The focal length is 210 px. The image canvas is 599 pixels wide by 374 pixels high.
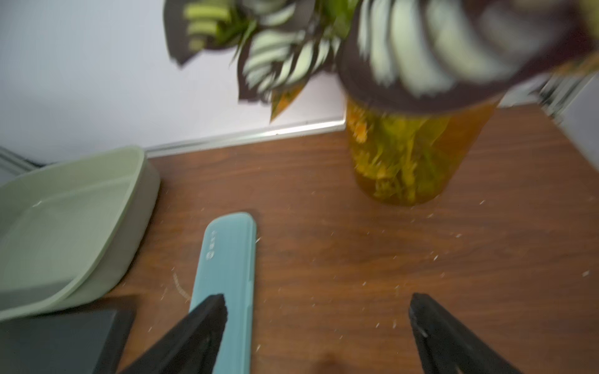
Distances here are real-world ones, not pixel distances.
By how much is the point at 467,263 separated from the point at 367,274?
4.28 inches

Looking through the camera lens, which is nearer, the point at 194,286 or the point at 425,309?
the point at 425,309

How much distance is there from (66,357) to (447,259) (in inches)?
17.97

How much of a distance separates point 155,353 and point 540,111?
1.714 feet

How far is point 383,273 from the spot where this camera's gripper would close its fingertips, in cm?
18.1

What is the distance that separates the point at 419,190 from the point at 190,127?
44.0 cm

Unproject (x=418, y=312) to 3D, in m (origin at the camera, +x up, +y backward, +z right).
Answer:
(-0.048, -0.087, 0.047)

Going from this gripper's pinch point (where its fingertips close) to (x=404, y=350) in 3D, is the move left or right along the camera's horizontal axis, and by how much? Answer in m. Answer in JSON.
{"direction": "right", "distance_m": 0.095}

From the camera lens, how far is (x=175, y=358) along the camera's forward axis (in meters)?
0.066

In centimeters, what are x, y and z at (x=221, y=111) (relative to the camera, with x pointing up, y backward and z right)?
(14.0, -41.1, -16.6)

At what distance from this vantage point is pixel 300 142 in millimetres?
398

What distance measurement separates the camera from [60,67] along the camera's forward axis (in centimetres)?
35.3

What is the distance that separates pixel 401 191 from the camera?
270 mm

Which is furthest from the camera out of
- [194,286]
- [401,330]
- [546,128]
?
[546,128]

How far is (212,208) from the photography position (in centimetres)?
35.1

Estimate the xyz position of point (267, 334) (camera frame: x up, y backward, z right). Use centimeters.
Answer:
(-15.5, -23.6, -4.3)

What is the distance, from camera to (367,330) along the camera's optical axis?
22.0 cm

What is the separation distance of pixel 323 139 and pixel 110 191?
0.439 m

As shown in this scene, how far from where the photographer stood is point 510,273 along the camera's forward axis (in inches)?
8.72

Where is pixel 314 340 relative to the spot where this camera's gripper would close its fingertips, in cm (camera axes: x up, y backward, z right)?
(-10.2, -13.0, 0.8)

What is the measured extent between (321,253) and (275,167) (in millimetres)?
170

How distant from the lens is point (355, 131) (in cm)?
23.1

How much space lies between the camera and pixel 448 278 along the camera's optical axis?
0.756ft

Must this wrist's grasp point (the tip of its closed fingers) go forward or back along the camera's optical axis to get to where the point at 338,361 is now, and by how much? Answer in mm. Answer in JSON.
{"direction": "forward", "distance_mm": 116}

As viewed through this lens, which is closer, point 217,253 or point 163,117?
point 217,253

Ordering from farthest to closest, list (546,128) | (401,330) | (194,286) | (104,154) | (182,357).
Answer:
(104,154), (546,128), (194,286), (401,330), (182,357)

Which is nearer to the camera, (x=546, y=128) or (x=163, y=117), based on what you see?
(x=546, y=128)
